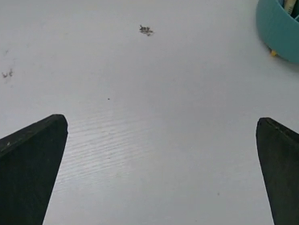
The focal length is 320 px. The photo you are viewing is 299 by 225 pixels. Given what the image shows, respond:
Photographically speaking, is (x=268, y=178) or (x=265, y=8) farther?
(x=265, y=8)

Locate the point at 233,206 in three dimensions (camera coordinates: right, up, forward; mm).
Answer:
(98, -109, 367)

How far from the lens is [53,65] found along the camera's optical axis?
0.436m

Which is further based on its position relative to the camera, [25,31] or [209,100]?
[25,31]

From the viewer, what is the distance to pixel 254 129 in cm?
39.8

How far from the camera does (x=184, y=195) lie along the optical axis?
0.373 metres

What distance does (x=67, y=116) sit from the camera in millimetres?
411

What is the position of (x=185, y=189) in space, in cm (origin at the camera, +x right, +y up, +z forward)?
(4.3, -9.0, 37.5)

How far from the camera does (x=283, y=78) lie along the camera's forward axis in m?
0.421

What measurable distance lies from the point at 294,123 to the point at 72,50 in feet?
1.039

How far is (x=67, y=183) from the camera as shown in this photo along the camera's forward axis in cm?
38.2

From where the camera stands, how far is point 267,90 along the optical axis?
16.35 inches

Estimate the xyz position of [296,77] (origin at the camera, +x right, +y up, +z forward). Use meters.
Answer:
(0.205, 0.048, 0.421)

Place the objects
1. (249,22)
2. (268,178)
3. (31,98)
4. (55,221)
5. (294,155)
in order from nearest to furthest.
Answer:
1. (294,155)
2. (268,178)
3. (55,221)
4. (31,98)
5. (249,22)

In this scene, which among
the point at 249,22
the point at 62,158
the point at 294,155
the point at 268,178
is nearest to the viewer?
the point at 294,155

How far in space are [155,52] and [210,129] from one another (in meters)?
0.134

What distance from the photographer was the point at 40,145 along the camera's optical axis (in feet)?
0.415

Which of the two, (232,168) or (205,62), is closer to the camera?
(232,168)

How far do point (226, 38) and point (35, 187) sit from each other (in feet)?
1.252

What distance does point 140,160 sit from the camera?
388 millimetres

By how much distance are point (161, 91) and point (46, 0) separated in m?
0.230

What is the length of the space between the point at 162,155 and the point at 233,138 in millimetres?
91

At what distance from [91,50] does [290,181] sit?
14.90 inches
